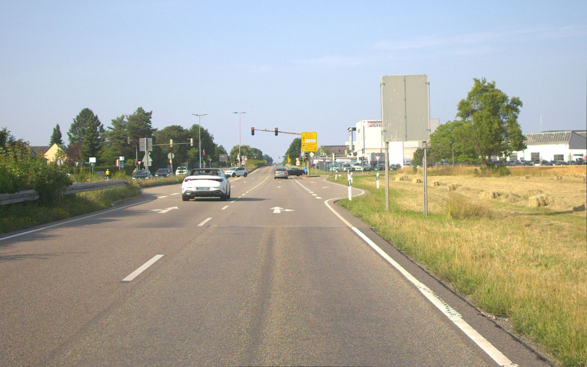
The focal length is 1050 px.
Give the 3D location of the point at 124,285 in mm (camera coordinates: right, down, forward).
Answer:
(-2089, 1309, 13098)

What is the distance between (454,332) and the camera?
31.3 feet

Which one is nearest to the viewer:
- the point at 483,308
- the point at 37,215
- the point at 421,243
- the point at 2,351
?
the point at 2,351

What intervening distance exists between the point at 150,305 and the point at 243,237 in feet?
34.1

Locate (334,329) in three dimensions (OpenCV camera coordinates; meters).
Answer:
(0.40, 1.38, 9.67)

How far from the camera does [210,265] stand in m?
15.6

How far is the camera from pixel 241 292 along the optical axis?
12467 mm

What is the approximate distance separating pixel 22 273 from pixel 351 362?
7512mm

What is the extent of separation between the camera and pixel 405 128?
104ft

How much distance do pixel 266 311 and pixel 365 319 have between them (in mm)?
1113

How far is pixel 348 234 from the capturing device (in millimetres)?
22668

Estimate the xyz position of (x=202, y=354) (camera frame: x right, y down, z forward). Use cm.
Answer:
(-71, 138, 834)

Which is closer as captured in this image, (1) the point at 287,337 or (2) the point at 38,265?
(1) the point at 287,337

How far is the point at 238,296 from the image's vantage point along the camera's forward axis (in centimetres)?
1202

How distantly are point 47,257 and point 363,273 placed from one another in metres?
5.30

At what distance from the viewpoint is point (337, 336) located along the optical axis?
9.36 metres

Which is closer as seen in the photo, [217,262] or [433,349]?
[433,349]

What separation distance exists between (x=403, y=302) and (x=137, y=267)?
206 inches

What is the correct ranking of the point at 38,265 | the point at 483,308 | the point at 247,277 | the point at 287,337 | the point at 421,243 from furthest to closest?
the point at 421,243, the point at 38,265, the point at 247,277, the point at 483,308, the point at 287,337

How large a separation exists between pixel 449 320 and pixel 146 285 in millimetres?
4324

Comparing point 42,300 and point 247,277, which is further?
point 247,277

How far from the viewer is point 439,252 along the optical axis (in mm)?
17332

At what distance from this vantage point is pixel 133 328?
9688 mm
